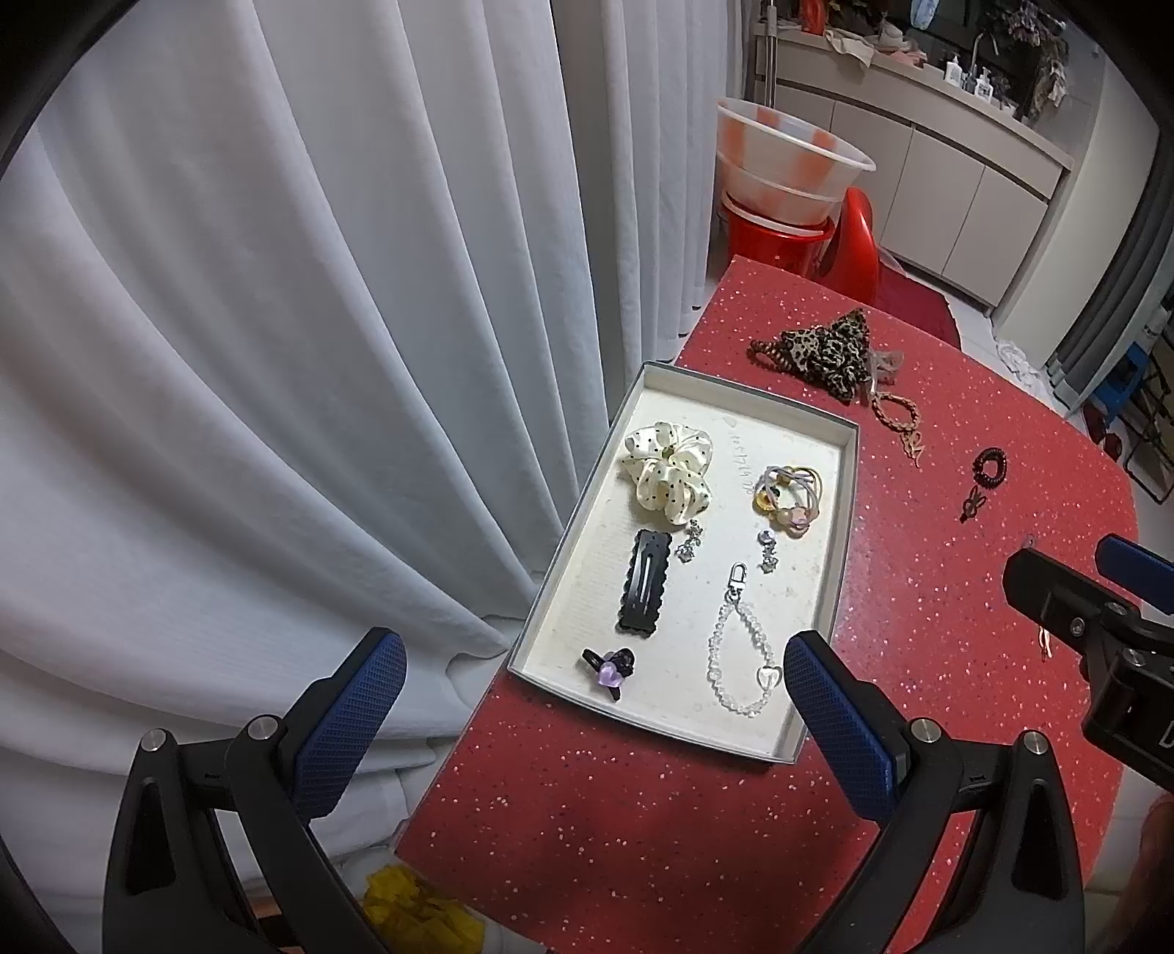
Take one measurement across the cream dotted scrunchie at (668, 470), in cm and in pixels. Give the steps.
Actual size ~ 6.6 cm
Edges: (624, 472), (705, 476)
Size in pixels = sqrt((705 - 624)**2 + (476 - 472)**2) = 81 px
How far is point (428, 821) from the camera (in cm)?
27.1
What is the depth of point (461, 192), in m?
0.31
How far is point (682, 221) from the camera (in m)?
0.79
